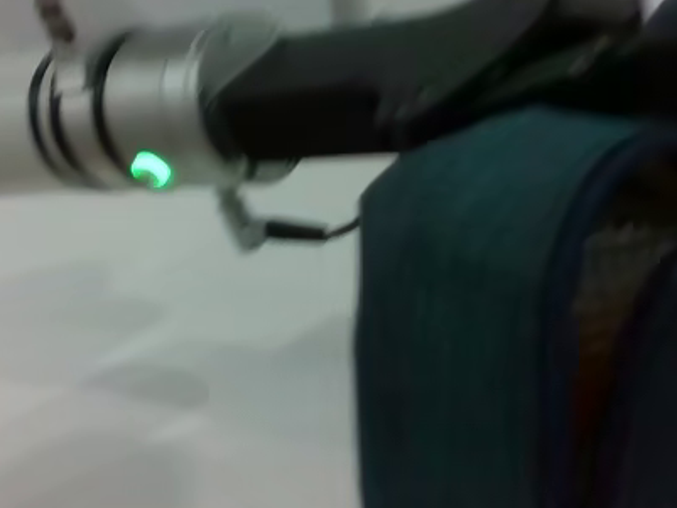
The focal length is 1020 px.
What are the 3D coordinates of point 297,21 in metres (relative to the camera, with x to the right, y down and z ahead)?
(-0.048, -0.277, 1.210)

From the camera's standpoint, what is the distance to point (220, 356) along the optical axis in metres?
0.487

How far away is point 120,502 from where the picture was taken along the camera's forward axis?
15.66 inches

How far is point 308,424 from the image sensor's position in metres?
0.431

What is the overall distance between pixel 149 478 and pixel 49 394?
9.0 cm

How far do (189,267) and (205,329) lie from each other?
7.4 centimetres

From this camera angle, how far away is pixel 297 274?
0.556 metres

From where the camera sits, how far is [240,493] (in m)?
0.395

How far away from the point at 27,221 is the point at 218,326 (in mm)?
229

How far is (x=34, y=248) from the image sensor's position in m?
0.632

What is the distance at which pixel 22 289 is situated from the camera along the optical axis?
1.894 feet

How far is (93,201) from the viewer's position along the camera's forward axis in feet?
2.284

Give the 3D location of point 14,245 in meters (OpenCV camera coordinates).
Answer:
(-0.203, -0.005, 0.640)

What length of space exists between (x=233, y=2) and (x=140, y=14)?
0.354 ft

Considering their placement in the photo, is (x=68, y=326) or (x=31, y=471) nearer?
(x=31, y=471)

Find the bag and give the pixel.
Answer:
(579, 390)
